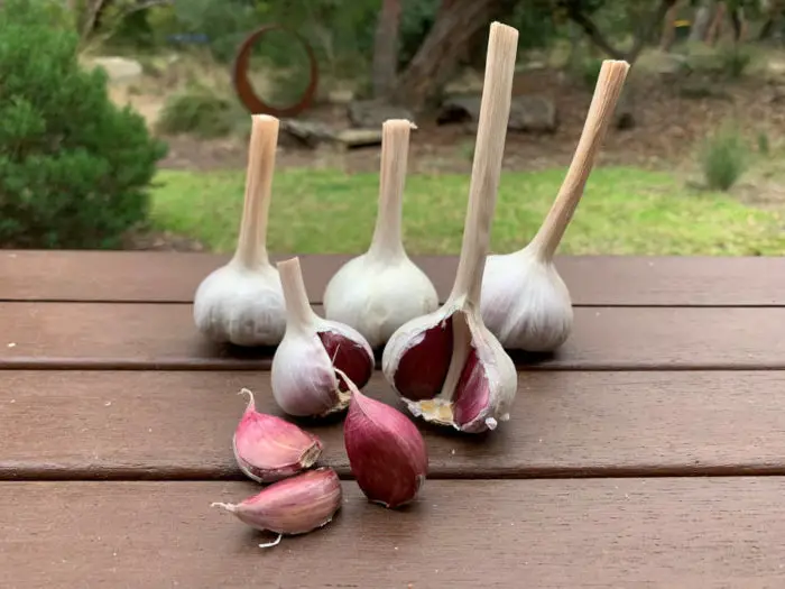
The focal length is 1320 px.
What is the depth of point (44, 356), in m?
0.618
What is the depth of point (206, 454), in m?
0.531
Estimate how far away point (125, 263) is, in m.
0.763
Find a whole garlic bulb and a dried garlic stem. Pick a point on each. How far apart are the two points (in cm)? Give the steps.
Whole garlic bulb: pixel (532, 268), depth ≈ 61.0 cm
Dried garlic stem: pixel (486, 159), depth ≈ 53.7 cm
Gap in the image plane ≈ 5.0 cm
Depth gap = 61.0 - 53.7 = 7.3 cm
Distance = sqrt(gap in the image plane^2 + depth gap^2) = sqrt(5.0^2 + 7.3^2) = 8.8 cm
